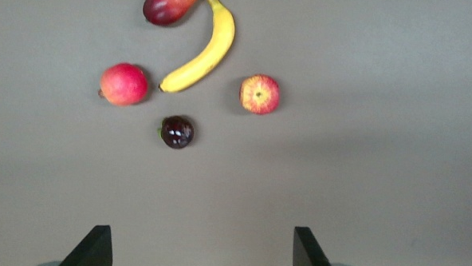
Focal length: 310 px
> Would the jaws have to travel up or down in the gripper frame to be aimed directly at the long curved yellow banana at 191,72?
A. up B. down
A. up
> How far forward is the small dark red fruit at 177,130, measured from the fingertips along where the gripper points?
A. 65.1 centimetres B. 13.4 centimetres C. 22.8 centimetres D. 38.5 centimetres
D. 38.5 centimetres
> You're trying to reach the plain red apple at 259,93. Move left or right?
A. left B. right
B. right
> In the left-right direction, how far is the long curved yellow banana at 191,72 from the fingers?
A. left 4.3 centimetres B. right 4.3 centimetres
A. left 4.3 centimetres
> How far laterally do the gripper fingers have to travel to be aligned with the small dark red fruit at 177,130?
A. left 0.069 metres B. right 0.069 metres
A. left 0.069 metres
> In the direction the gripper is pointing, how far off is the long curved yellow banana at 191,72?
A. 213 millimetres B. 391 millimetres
B. 391 millimetres
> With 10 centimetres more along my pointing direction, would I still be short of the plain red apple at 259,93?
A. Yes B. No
A. Yes
